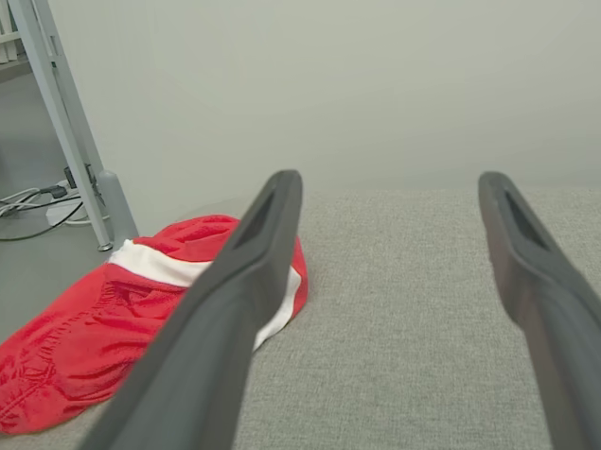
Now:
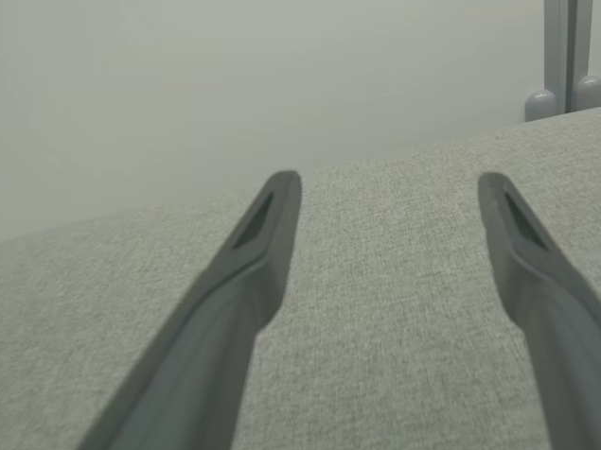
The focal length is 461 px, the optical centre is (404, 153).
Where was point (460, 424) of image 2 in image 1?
hidden
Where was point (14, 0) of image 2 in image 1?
[285, 47]
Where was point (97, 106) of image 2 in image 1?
[312, 121]
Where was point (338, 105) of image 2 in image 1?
[472, 150]
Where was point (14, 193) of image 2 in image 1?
[238, 167]
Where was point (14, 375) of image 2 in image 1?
[350, 247]
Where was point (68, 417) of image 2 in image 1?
[386, 264]
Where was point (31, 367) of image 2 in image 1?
[357, 246]
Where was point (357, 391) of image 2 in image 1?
hidden
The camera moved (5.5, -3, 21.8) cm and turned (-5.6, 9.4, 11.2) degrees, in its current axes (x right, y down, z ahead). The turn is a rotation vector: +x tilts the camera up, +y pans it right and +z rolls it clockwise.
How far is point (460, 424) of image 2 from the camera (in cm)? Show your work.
In image 1: hidden, so can't triangulate
Estimated depth ≈ 12.9 cm
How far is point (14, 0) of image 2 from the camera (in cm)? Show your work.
In image 1: (285, 47)
Lens distortion: too large to triangulate
Estimated depth ≈ 44.9 cm
